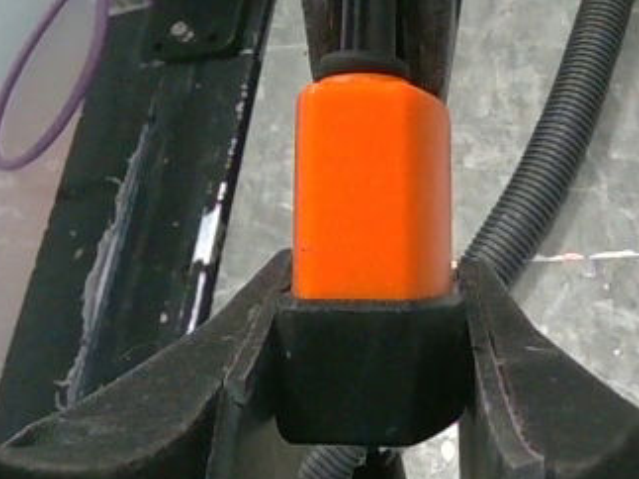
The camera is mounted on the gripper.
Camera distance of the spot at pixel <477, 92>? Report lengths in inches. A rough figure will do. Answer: 17
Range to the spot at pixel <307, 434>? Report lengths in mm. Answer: 100
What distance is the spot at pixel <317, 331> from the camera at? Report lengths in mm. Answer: 100
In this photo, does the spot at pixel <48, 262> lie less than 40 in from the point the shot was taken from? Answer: yes
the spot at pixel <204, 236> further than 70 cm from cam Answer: no
